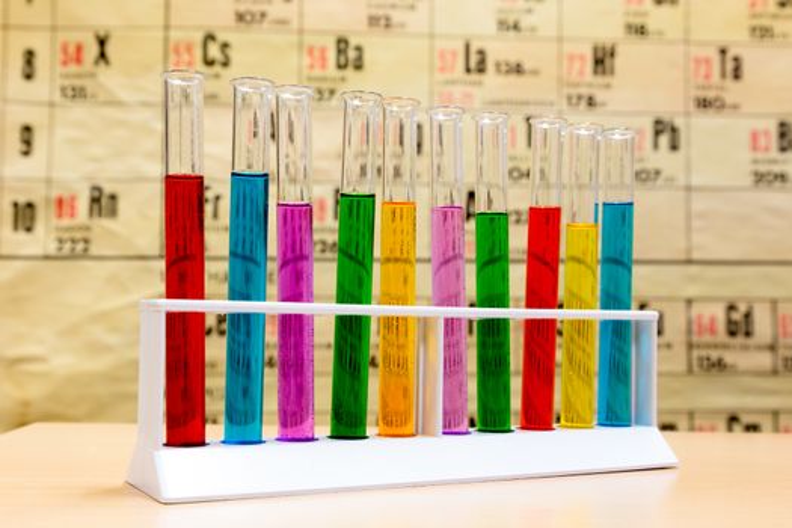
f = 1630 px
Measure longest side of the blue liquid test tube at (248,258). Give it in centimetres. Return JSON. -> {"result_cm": 14.7}
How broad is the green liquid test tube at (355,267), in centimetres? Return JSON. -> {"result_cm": 1.4}
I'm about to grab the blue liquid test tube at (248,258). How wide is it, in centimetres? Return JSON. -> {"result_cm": 1.5}
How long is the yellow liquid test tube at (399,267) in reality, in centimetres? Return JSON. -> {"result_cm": 14.2}
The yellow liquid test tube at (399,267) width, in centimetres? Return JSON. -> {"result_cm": 1.4}
